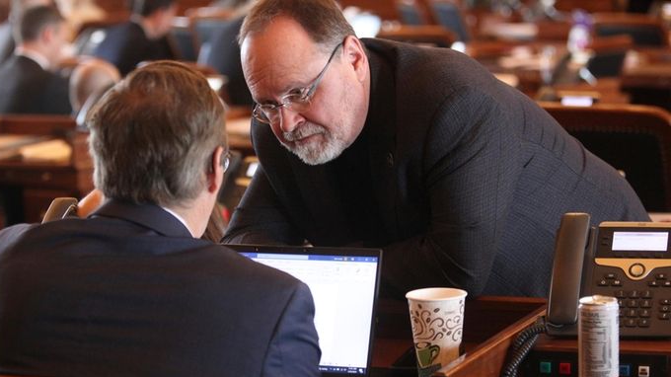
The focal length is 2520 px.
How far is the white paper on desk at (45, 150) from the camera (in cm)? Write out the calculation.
Edges: (19, 150), (71, 150)
True span ≈ 20.4 cm
Span in the image = 71 − 19 = 52 px
Depth = focal length × true span / span in the image = 2520 × 20.4 / 52 = 988.6 cm
